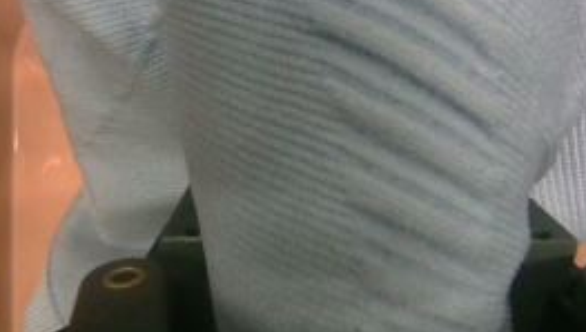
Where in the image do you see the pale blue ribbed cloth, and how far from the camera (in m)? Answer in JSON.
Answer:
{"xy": [353, 170], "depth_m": 0.060}

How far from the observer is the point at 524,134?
0.07 metres

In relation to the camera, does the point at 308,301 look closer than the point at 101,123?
Yes

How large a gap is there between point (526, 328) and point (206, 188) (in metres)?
0.05

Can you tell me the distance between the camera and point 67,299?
0.12 meters

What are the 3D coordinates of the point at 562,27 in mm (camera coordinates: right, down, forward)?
(38, -20, 69)

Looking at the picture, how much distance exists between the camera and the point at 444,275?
0.06 m

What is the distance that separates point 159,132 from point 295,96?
0.04m

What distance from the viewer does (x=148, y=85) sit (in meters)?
0.09

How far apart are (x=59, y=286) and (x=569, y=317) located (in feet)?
0.36

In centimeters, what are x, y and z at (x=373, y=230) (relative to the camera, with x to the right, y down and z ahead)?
(1.0, 0.8, 6.1)

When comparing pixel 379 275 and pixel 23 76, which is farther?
pixel 23 76

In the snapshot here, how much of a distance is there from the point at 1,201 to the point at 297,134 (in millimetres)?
117

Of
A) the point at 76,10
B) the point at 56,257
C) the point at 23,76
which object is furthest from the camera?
the point at 23,76

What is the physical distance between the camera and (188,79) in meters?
0.07

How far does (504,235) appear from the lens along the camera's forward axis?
2.56 inches

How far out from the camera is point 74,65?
3.64 inches

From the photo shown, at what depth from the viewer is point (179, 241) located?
7.7 cm
